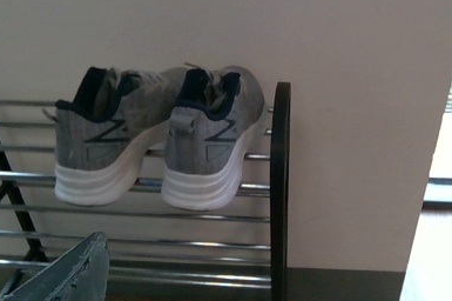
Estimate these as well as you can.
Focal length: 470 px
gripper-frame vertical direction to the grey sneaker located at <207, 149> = down
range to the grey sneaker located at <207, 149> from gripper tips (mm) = 352
